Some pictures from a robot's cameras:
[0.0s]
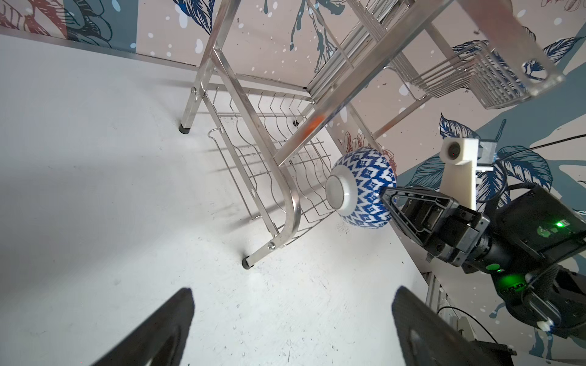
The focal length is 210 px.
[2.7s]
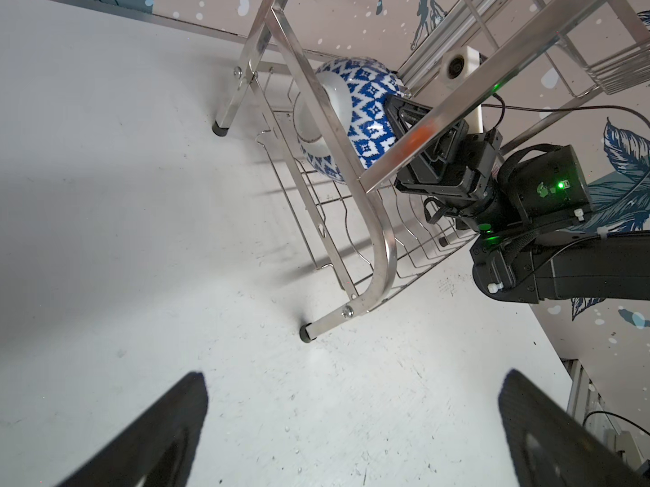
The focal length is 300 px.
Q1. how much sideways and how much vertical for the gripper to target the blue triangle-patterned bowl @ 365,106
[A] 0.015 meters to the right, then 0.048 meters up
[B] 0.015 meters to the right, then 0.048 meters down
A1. [A] 0.015 meters to the right, then 0.048 meters up

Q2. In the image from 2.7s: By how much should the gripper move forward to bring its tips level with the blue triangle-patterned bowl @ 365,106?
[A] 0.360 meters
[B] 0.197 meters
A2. [B] 0.197 meters

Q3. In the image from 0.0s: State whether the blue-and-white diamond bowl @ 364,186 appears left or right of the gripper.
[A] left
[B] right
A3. [B] right

